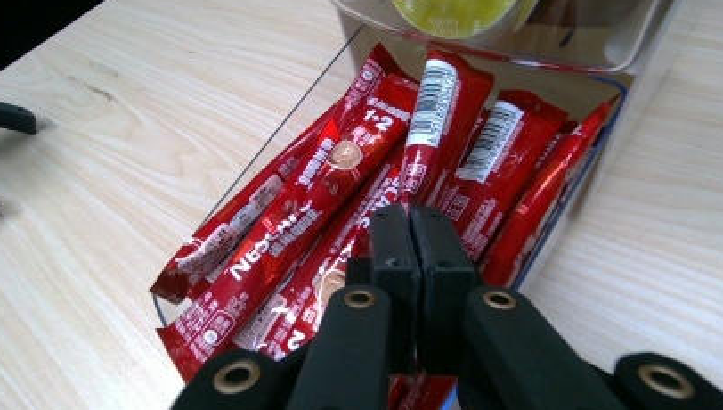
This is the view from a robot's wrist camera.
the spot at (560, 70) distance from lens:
12.1 cm
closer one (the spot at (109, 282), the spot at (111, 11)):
The spot at (109, 282)
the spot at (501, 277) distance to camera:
12.0 cm
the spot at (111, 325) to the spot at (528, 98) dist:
25.1 cm
